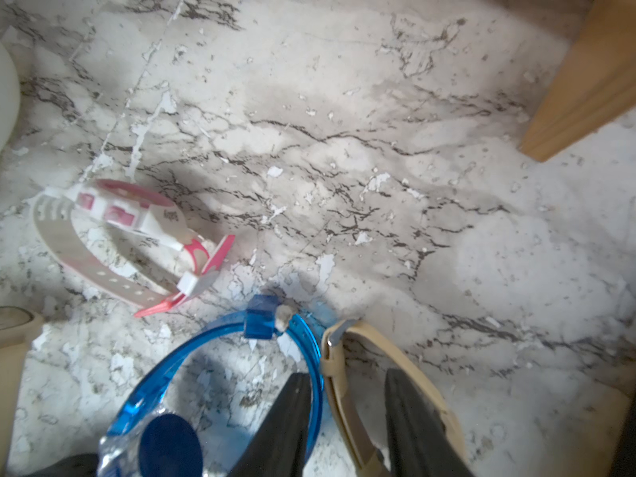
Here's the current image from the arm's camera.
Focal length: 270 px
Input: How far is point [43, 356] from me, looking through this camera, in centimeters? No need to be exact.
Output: 13 cm.
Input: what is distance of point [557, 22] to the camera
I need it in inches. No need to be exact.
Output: 5 in.
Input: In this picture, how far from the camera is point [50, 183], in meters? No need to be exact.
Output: 0.14 m.
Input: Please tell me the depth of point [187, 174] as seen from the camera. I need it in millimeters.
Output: 132 mm.
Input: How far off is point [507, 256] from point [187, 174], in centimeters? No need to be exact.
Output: 15 cm.
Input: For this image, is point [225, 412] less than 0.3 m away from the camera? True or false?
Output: True.
